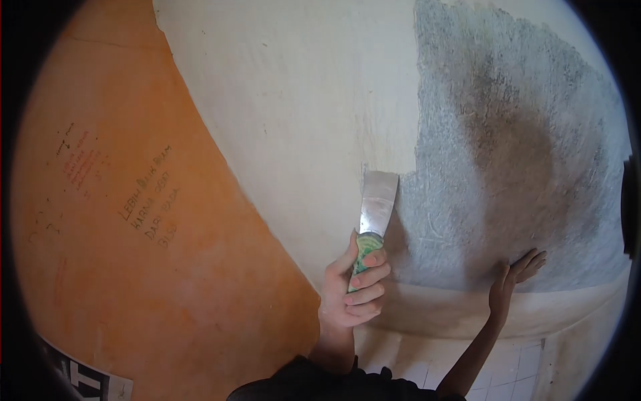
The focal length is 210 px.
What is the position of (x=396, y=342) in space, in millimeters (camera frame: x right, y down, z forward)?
(528, 994, 1206)

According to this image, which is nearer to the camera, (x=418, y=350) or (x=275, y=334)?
(x=275, y=334)

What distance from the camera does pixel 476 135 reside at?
0.155m

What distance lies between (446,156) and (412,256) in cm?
23.2

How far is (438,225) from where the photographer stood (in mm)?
276

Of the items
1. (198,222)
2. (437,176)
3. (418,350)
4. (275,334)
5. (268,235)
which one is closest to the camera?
(437,176)

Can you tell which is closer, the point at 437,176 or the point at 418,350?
the point at 437,176

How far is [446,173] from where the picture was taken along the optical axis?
0.679 feet

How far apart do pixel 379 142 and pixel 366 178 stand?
0.178 feet

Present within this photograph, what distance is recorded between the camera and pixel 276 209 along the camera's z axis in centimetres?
38.7

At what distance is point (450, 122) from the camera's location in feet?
0.527

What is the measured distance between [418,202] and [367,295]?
5.46 inches

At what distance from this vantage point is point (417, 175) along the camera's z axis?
0.227m

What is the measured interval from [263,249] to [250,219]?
8.5 centimetres

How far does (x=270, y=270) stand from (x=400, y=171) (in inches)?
15.32

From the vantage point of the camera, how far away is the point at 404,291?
0.509 meters

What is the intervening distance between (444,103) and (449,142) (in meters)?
0.043

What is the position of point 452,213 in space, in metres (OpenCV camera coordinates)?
(0.178, 0.009, 0.247)

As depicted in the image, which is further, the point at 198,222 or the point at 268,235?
the point at 268,235

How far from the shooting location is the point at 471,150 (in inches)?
6.70

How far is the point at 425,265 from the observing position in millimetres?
374

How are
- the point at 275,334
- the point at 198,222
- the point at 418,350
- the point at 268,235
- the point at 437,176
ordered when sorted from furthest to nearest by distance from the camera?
1. the point at 418,350
2. the point at 275,334
3. the point at 268,235
4. the point at 198,222
5. the point at 437,176

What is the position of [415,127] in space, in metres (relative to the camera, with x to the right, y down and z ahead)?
(0.092, -0.080, 0.182)
